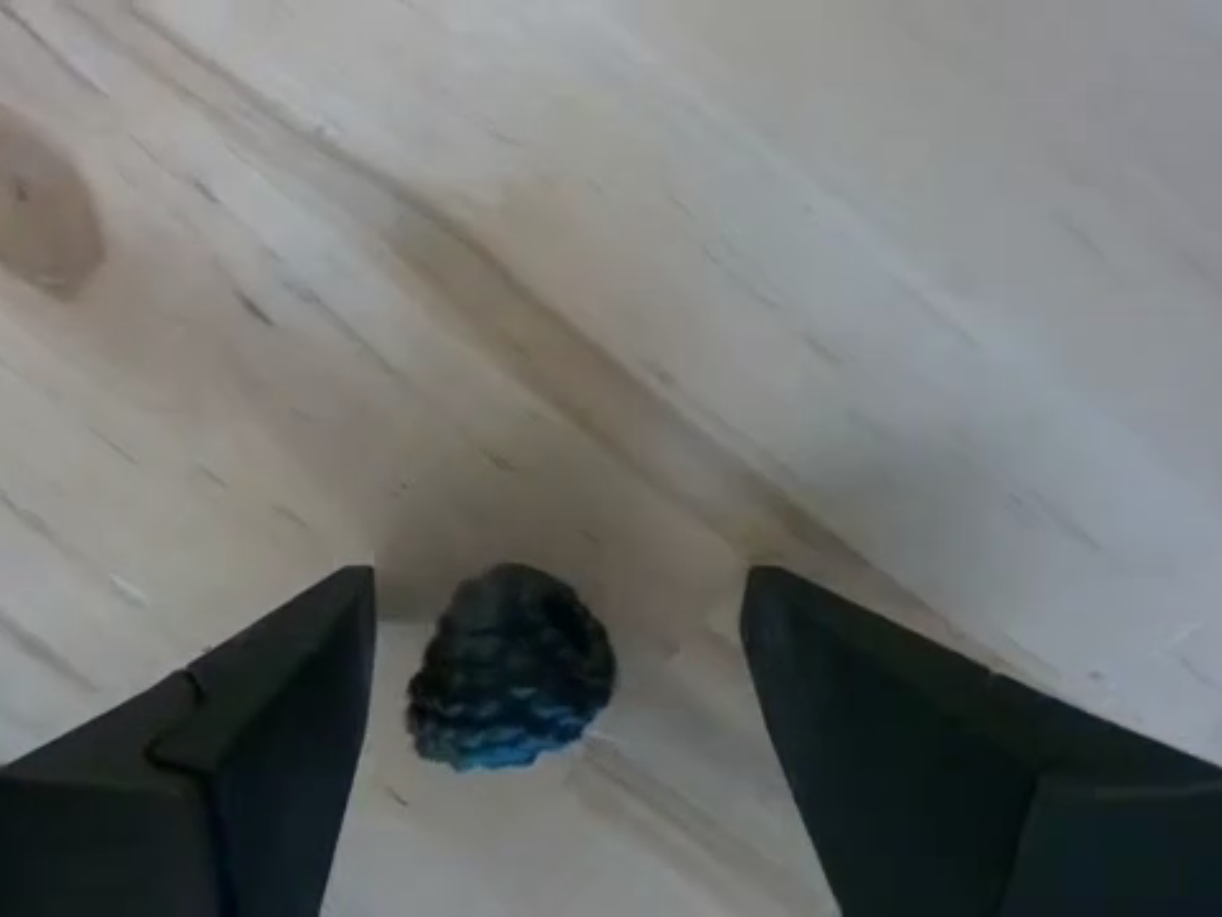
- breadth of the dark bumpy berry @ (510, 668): 2.2 centimeters
